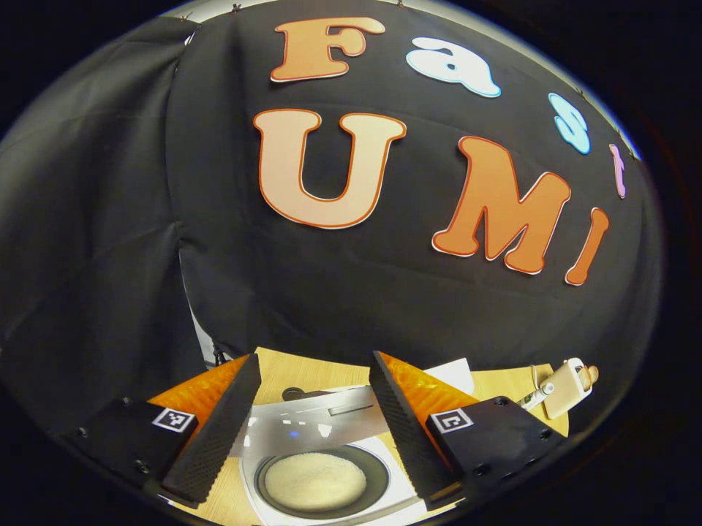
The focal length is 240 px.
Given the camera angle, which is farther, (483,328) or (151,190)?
(483,328)

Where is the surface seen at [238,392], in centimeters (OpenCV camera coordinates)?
(-5.7, 7.9, 9.5)

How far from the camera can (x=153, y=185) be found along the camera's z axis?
42.4 centimetres

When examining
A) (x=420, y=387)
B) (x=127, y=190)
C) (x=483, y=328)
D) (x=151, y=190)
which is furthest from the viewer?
(x=483, y=328)

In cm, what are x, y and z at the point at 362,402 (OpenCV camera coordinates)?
(1.2, 10.5, 13.1)

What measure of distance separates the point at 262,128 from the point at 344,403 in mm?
572

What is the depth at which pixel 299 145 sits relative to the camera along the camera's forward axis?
434 mm

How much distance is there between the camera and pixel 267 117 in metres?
0.405

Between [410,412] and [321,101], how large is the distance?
55.8cm

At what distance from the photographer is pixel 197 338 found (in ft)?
2.373

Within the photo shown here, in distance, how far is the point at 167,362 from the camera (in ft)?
1.789

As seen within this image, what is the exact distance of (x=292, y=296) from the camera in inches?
24.92

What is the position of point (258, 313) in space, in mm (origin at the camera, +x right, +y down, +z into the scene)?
(-314, 200, 739)

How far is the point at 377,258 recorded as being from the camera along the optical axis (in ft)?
1.761

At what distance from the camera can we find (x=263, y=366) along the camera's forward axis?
1.763 ft

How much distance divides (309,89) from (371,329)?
0.707 metres

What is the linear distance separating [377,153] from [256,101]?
0.323 m

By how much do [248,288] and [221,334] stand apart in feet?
0.988

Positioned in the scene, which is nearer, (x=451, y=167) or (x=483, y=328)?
(x=451, y=167)

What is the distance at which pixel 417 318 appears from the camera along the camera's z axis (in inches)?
23.60

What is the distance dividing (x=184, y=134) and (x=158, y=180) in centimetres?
16.4

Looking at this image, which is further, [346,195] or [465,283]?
[465,283]

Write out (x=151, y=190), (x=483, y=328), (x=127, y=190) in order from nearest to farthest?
1. (x=127, y=190)
2. (x=151, y=190)
3. (x=483, y=328)
